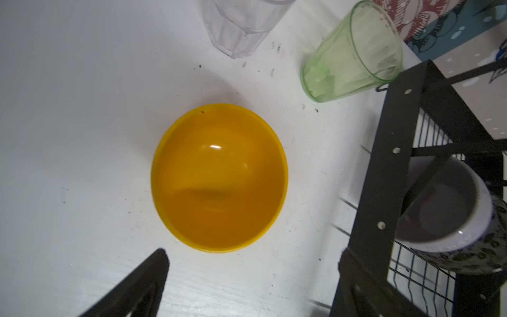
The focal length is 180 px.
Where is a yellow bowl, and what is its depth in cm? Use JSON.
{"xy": [220, 175], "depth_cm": 19.4}
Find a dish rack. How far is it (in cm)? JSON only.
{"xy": [433, 122], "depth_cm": 34.9}
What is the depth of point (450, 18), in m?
0.353
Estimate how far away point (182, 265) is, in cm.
17.7
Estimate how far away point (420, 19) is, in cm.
37.0
